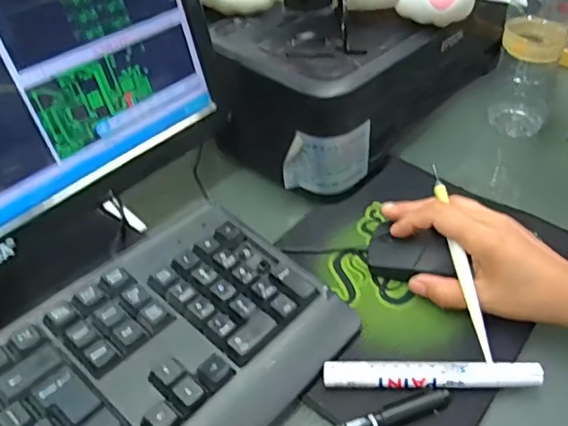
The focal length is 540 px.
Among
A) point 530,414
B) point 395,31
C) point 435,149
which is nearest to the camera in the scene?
point 530,414

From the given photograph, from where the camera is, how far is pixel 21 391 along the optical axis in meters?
0.343

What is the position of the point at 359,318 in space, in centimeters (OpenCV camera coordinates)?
(5.8, 7.7, 39.9)

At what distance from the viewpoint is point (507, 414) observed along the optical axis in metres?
0.338

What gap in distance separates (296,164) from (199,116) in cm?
8.9

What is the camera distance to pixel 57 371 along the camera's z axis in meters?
0.351

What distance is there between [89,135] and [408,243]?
24.2cm

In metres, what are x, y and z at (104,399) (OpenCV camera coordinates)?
(-0.099, 0.105, 0.338)

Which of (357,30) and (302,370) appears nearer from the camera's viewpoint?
(302,370)

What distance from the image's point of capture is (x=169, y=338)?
36.6cm

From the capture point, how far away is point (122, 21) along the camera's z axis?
0.383 metres

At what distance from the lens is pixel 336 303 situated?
389 millimetres

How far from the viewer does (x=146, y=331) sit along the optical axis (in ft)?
1.210

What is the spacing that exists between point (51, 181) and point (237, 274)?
136mm

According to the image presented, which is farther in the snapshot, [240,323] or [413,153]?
[413,153]

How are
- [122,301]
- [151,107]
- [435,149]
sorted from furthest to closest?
[435,149], [151,107], [122,301]

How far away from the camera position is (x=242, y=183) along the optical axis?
0.510 m

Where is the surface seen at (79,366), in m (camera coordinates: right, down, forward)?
(-0.117, 0.089, 0.352)

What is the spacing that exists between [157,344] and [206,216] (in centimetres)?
11.2

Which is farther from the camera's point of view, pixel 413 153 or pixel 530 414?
pixel 413 153

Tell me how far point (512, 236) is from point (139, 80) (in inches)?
11.54

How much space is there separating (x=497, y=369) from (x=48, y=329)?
0.287 metres

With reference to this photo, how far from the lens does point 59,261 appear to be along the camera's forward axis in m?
0.465
